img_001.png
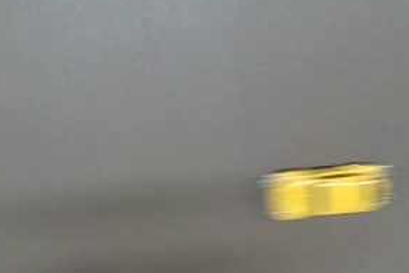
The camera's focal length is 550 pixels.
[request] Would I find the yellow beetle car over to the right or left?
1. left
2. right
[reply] 2
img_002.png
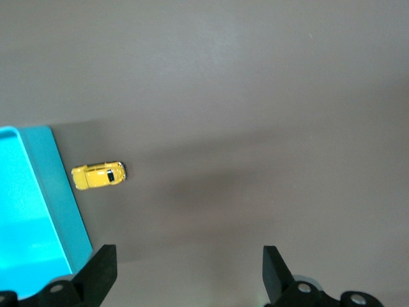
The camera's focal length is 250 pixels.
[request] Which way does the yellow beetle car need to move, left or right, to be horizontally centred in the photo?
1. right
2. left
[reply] 1
